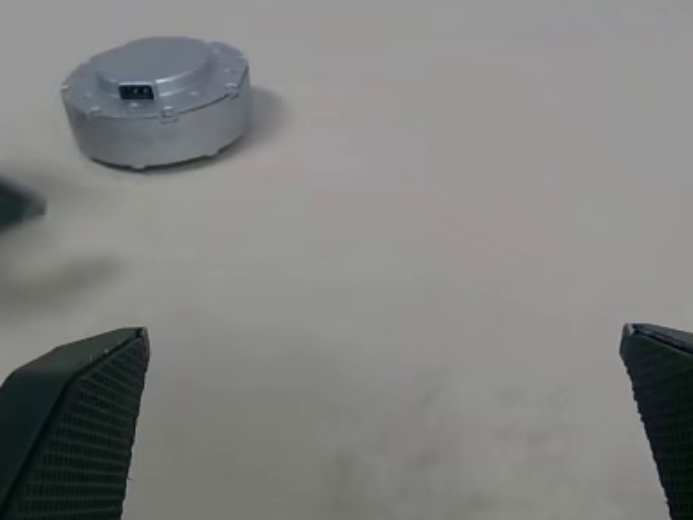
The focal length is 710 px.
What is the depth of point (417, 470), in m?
0.198
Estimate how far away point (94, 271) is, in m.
0.270
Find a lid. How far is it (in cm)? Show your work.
Location: (157, 102)
Edges: (67, 115), (249, 87)
Span in the image = √((249 - 67)² + (115 - 87)²) = 184 px
Physical span ≈ 8.4 cm
Distance from the camera = focal length · physical span / span in the image = 710 · 8.4 / 184 = 32.4 cm
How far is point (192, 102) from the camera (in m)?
0.313
